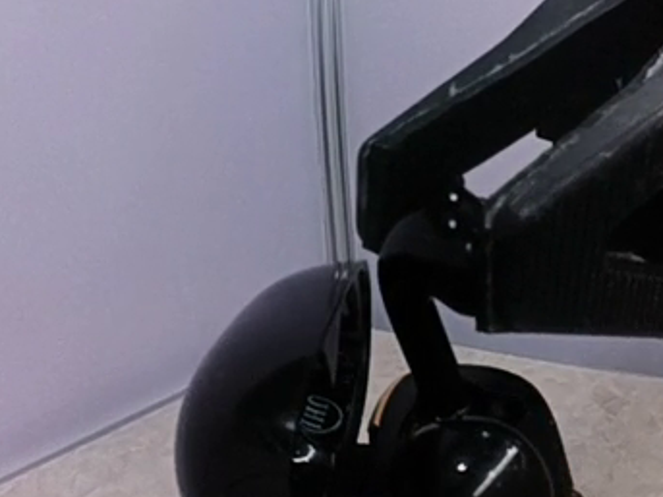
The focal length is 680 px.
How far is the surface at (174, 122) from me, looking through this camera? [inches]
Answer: Around 30.0 in.
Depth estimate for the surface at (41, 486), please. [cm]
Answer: It's roughly 57.9 cm from the lens.
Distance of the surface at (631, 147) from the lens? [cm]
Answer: About 7.1 cm from the camera.
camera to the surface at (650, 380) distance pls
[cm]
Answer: It's 67.2 cm away.
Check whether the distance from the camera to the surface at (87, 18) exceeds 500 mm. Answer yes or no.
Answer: yes
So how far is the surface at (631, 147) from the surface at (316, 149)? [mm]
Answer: Somewhere around 895 mm.
